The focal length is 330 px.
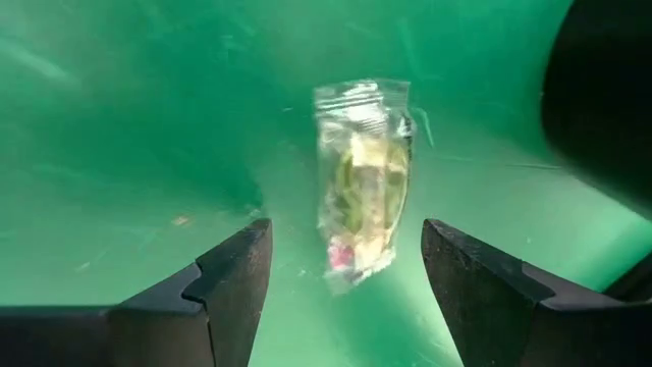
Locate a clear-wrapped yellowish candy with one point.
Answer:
(363, 194)

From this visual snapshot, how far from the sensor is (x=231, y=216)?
11.3 centimetres

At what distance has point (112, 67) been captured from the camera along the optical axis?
8.6 cm

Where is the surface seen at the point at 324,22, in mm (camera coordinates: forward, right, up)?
(96, 0, 46)

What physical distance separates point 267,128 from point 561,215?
15.2 centimetres

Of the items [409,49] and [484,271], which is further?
[409,49]

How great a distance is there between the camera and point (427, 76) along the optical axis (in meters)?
0.112

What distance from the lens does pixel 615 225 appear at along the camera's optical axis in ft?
0.592

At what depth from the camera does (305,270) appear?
0.131m

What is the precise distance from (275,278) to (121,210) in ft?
0.192

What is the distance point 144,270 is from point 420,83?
0.113 meters

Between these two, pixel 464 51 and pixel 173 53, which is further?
pixel 464 51

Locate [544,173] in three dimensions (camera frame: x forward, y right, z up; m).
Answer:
(0.148, 0.099, 0.004)

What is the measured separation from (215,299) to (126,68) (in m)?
0.065

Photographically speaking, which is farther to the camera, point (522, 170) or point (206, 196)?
point (522, 170)

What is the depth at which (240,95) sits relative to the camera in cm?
9.8

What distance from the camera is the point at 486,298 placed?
0.072 m

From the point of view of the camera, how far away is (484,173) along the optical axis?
0.137 metres
